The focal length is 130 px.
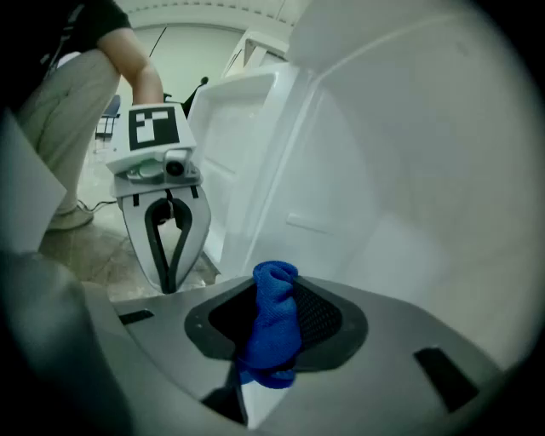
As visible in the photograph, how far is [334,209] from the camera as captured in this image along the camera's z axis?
0.15 meters

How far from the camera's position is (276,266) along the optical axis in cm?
10.8

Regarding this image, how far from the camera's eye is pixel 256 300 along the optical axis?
86 millimetres

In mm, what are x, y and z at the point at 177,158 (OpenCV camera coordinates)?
(-94, -55, 102)

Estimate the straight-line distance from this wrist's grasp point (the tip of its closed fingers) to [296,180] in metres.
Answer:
0.10

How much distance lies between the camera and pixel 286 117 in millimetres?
115

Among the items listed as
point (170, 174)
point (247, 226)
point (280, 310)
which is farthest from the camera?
point (247, 226)

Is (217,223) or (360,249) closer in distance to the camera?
(360,249)

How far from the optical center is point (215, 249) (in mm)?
251

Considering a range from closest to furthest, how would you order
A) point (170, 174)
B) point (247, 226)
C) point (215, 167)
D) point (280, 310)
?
point (280, 310), point (170, 174), point (247, 226), point (215, 167)

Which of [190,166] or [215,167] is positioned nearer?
[190,166]

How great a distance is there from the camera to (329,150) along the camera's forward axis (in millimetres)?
117

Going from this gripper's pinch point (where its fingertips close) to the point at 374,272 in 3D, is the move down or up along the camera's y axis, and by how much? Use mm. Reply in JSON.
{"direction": "down", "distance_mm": 33}

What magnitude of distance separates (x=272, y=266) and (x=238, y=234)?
88 mm

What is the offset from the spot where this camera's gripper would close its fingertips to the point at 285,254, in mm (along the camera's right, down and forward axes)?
(23, -1, 60)

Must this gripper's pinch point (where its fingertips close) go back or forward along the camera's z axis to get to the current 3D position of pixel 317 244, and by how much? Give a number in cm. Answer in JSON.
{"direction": "forward", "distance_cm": 5.8}

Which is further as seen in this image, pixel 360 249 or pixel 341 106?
pixel 360 249

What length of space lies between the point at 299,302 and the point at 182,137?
0.624 ft

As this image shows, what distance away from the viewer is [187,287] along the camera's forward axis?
21.4 centimetres

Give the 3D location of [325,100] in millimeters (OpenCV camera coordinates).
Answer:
(49, -108, 93)

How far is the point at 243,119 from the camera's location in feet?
0.63

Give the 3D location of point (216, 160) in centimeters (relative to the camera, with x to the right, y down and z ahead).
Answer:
(-12.1, -11.6, 24.9)

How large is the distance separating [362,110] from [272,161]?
109 millimetres

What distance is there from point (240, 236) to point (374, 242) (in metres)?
0.20

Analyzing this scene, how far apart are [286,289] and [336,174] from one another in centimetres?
12.5

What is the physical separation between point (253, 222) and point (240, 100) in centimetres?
21.6

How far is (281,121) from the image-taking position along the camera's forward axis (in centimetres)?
11.7
